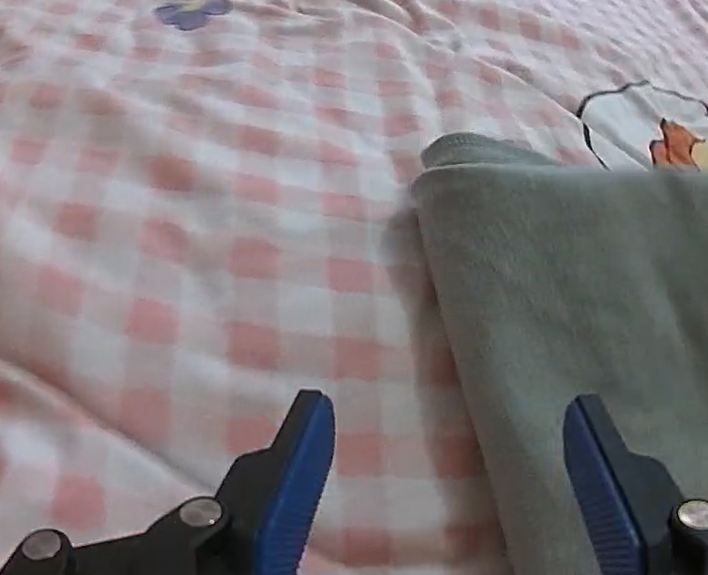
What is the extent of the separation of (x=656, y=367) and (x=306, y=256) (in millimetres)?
136

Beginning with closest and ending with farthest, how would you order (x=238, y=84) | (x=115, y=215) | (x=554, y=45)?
(x=115, y=215) < (x=238, y=84) < (x=554, y=45)

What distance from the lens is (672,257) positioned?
18.4 centimetres

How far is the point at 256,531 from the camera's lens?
3.03 inches

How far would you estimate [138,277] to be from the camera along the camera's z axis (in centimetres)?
19.7

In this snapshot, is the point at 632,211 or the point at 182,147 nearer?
the point at 632,211

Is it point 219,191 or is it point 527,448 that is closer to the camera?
point 527,448

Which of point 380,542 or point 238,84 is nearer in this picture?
point 380,542

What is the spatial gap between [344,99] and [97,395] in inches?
7.84

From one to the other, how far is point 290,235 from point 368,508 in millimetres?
107

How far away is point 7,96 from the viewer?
0.763 ft

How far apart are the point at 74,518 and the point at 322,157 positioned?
18.4 centimetres

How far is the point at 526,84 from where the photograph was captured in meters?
0.347

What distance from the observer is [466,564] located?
16.7 centimetres

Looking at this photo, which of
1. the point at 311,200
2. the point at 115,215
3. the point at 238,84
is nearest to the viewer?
the point at 115,215

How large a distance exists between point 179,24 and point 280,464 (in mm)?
306

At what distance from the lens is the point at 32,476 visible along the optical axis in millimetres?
148

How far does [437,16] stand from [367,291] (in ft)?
0.863

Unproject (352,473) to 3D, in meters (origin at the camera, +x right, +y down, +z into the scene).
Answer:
(-0.002, 0.061, 0.176)

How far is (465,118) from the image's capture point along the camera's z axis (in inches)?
12.01

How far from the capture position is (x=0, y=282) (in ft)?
0.587

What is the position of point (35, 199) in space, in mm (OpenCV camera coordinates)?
(-134, -34, 204)

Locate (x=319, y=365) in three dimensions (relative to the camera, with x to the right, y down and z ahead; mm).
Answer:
(-12, 27, 195)
